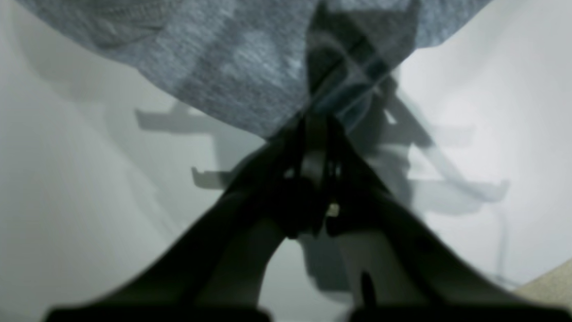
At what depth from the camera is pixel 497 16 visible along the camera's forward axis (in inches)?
4.83

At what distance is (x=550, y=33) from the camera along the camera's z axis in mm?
119

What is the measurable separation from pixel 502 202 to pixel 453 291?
150mm

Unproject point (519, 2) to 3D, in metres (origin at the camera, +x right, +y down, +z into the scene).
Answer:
(0.107, -0.073, 0.118)

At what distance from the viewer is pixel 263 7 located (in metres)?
0.12

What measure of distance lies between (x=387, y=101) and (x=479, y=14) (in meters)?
0.06

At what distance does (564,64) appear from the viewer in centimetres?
12.3

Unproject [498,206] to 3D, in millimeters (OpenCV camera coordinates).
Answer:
(132, 28, 163)

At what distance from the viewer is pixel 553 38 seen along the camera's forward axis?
120 mm

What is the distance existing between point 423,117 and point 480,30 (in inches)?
1.92

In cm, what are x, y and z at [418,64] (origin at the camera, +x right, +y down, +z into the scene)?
(7.0, -5.1, 14.0)

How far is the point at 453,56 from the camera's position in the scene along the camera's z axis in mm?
135

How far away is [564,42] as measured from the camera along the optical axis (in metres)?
0.12

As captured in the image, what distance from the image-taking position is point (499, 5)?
12.0cm

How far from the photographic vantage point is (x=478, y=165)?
0.15 meters

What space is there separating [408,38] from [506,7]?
2.08 inches
